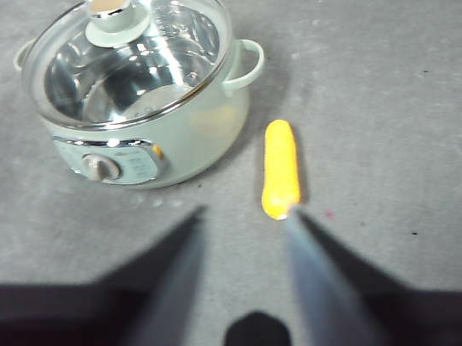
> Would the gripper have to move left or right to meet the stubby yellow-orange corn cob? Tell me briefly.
The stubby yellow-orange corn cob? right.
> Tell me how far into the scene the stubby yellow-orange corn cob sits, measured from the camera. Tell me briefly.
Roughly 0.436 m.
